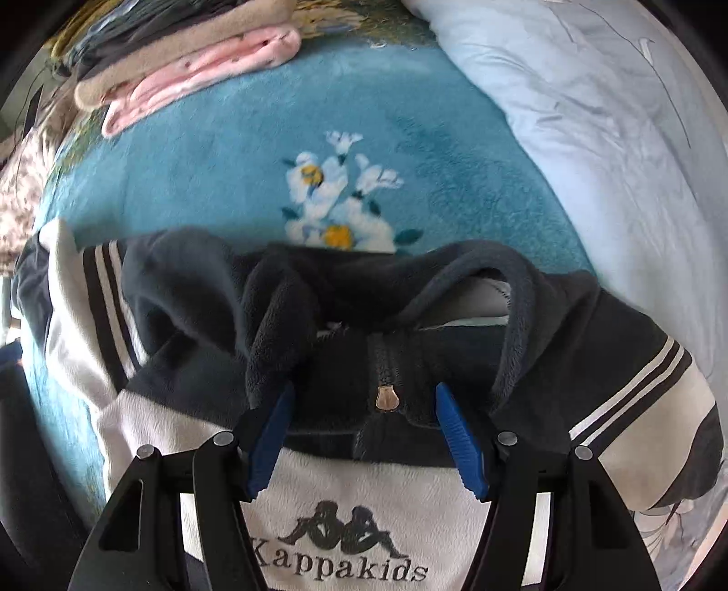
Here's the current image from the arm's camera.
I need the actual distance from pixel (425, 87) to pixel (145, 160), not the on-screen one.
A. 62 centimeters B. 32 centimeters C. 17 centimeters D. 117 centimeters
=> B
I need the actual distance from pixel (491, 143) to pixel (554, 145), not the on-screen one.
A. 27 centimeters B. 7 centimeters C. 14 centimeters
=> B
I need the actual distance from pixel (477, 85) to pixel (305, 415), not the on-screen one.
A. 24 centimeters B. 59 centimeters C. 15 centimeters D. 38 centimeters
=> D
Could you estimate how far pixel (246, 234) is from the camera?
A. 19 centimeters B. 35 centimeters C. 64 centimeters
=> A
